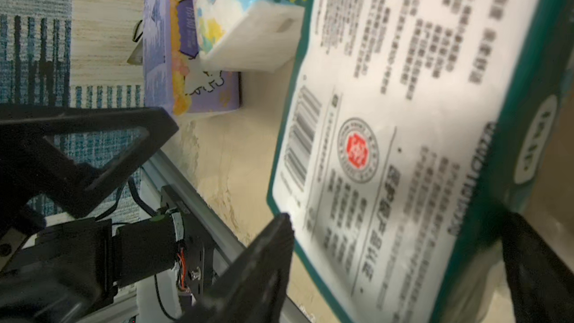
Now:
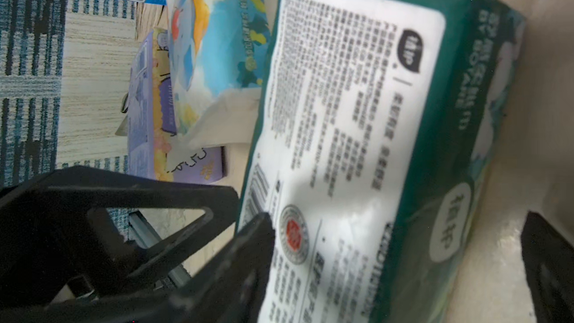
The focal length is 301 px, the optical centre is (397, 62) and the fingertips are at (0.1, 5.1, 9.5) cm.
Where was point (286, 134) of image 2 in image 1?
[345, 41]
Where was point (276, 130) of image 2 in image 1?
[329, 44]
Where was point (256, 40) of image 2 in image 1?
out of view
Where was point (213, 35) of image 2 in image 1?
out of view
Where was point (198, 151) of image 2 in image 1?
[216, 76]
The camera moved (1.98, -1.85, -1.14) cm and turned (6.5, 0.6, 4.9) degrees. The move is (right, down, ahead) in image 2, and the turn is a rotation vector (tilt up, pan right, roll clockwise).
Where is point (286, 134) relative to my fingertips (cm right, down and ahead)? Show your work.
Match in image 1: (345, 41)
Lens distortion: small, but non-square pixels can throw off triangulation
Depth by eye: about 10.8 cm
Right of the camera: about -4.0 cm
Down from the camera: about 2.4 cm
Offset = (right, down, depth) - fingertips = (-4.0, 2.4, 10.8) - (0.1, 5.1, 9.5) = (-4.1, -2.7, 1.3) cm
Would the fingertips close on that exact spot? no
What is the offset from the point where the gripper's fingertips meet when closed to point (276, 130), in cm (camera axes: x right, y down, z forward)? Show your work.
Match in image 1: (329, 44)
Lens distortion: small, but non-square pixels can throw off triangulation
Depth by eye: about 11.3 cm
Right of the camera: about -4.5 cm
Down from the camera: about 2.4 cm
Offset = (right, down, depth) - fingertips = (-4.5, 2.4, 11.3) - (0.1, 5.1, 9.5) = (-4.6, -2.7, 1.8) cm
Would the fingertips close on that exact spot? no
